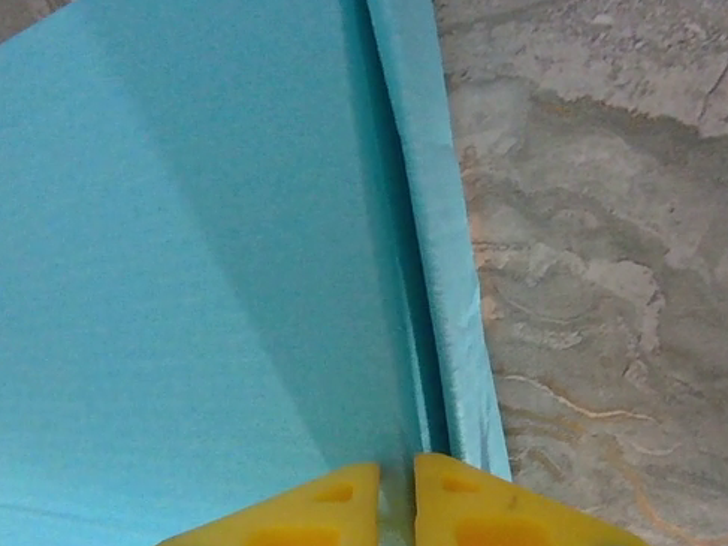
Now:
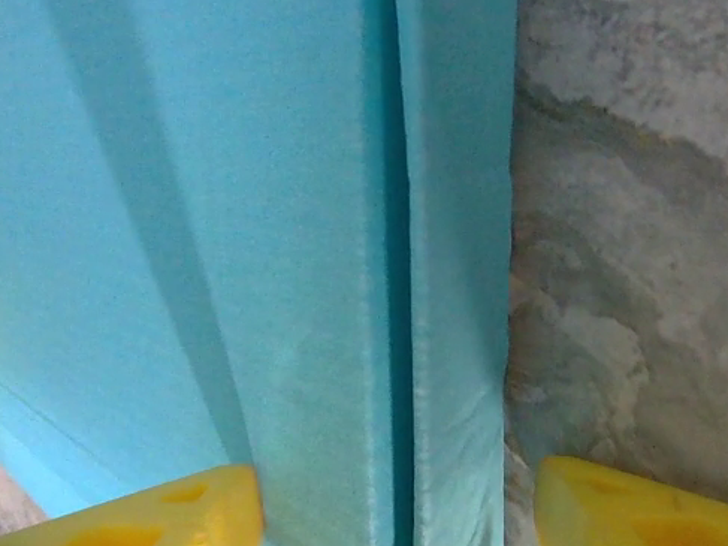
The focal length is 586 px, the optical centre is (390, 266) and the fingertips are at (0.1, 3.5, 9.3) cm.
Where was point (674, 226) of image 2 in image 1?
[668, 180]
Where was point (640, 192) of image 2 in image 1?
[638, 159]
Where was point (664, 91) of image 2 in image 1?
[647, 84]
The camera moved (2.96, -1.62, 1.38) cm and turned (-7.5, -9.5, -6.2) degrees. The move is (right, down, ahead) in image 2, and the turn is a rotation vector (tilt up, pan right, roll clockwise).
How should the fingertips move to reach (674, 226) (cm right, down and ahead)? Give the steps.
Same point in image 1: (668, 180)
Lens distortion: small
With the camera's turn undone = (668, 180) rotated by (7.5, 9.5, 6.2) degrees = (822, 127)
Parallax in x = 822 − 674 = 148 px
Pixels from centre = 822 − 390 = 432 px
Depth = (focal length × move right − pixels from centre × move ahead) ÷ parallax = (586 × 2.96 − 432 × 1.38) ÷ 148 = (1734.56 − 596.16) ÷ 148 = 1138.4 ÷ 148 = 7.7 cm
Right of the camera = (x − centre x) × depth ÷ focal length = (674 − 390) × 7.7 ÷ 586 = 3.7 cm
Down from the camera = (y − centre y) × depth ÷ focal length = (226 − 266) × 7.7 ÷ 586 = -0.5 cm
Offset = (right, down, depth) − fingertips = (3.7, -0.5, 7.7) − (0.1, 3.5, 9.3) = (3.6, -4.0, -1.6) cm
Would closing now pinch that exact spot? no
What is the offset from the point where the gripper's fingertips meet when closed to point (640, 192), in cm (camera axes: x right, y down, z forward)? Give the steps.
Same point in image 1: (638, 159)
Lens distortion: small
With the camera's turn undone = (638, 159) rotated by (7.5, 9.5, 6.2) degrees = (789, 100)
Parallax in x = 789 − 640 = 149 px
Pixels from centre = 789 − 390 = 399 px
Depth = (focal length × move right − pixels from centre × move ahead) ÷ parallax = (586 × 2.96 − 399 × 1.38) ÷ 149 = (1734.56 − 550.62) ÷ 149 = 1183.94 ÷ 149 = 7.9 cm
Right of the camera = (x − centre x) × depth ÷ focal length = (640 − 390) × 7.9 ÷ 586 = 3.4 cm
Down from the camera = (y − centre y) × depth ÷ focal length = (192 − 266) × 7.9 ÷ 586 = -1.0 cm
Offset = (right, down, depth) − fingertips = (3.4, -1.0, 7.9) − (0.1, 3.5, 9.3) = (3.3, -4.5, -1.4) cm
Would closing now pinch that exact spot? no
